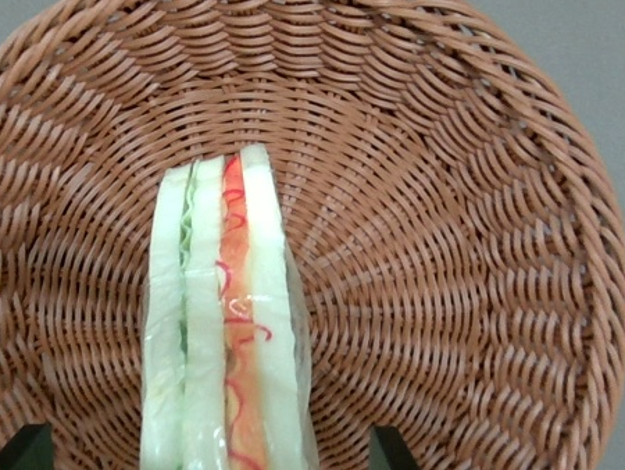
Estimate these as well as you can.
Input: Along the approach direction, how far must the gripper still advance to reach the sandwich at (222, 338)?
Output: ~0.4 inches
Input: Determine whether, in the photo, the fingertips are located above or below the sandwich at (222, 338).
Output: below
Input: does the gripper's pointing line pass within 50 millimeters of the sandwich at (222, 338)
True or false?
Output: true
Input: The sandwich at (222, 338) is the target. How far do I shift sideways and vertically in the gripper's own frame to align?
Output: 0.1 inches to the right, 1.1 inches up
